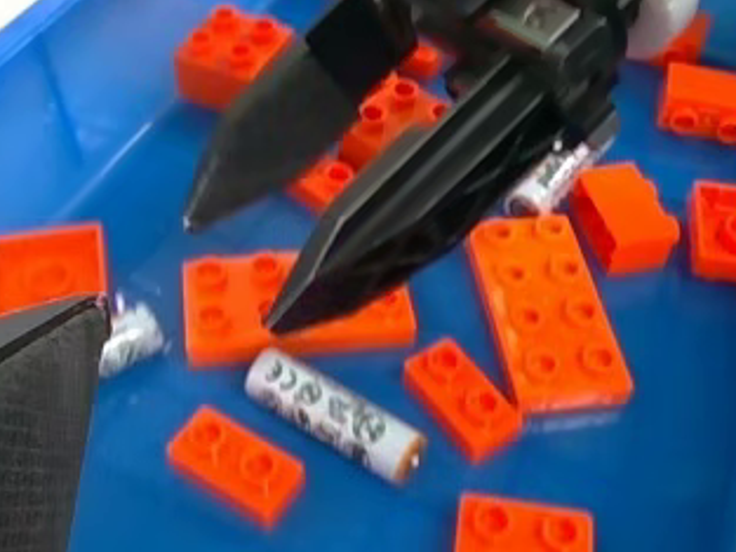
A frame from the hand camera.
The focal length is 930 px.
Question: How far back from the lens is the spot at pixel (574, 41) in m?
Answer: About 0.172 m.

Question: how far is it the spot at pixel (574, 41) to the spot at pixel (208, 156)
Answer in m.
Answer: About 0.090 m.

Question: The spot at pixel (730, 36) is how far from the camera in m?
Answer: About 0.330 m.

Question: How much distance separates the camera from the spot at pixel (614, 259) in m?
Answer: About 0.263 m.

